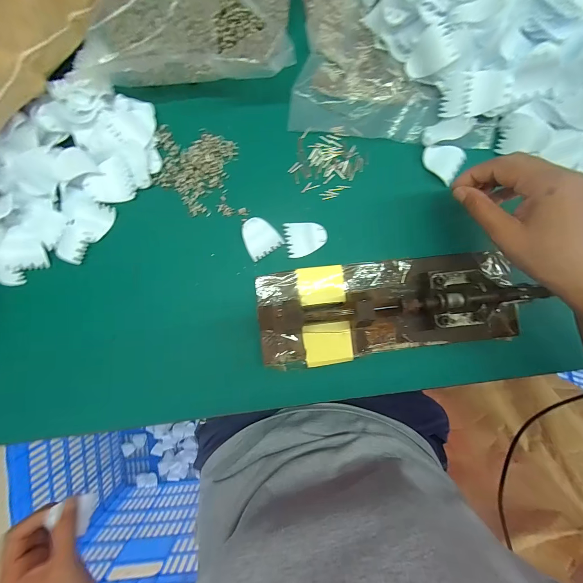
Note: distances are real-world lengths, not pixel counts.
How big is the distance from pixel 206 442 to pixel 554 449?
616 mm

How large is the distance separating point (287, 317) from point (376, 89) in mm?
279

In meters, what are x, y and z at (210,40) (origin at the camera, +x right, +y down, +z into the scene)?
(-0.088, -0.274, 0.316)

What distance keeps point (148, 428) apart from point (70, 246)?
87.8cm

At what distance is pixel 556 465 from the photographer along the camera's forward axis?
506mm

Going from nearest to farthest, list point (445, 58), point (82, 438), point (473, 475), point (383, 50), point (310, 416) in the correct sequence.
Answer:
point (445, 58) → point (383, 50) → point (310, 416) → point (473, 475) → point (82, 438)

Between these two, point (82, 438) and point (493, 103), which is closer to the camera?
point (493, 103)

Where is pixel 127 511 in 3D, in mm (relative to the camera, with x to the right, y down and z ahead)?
(-516, 694, 908)

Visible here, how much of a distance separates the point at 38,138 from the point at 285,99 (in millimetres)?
268

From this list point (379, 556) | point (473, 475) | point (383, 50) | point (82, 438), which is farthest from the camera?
point (82, 438)

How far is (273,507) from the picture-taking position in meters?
0.258

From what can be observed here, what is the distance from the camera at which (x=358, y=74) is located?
32.7cm

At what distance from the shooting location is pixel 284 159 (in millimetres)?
333

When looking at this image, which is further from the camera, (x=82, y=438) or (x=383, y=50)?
(x=82, y=438)

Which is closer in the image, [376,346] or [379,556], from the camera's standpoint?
[379,556]

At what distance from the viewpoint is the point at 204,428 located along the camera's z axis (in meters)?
0.476

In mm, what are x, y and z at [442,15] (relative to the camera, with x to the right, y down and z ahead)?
(148, -270, 282)

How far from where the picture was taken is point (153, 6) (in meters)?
0.304

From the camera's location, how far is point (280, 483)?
1.003ft

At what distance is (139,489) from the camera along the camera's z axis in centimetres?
96.3

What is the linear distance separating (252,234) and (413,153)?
0.672 feet

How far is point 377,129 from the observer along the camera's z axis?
32.6 cm

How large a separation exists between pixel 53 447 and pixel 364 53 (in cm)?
104.4
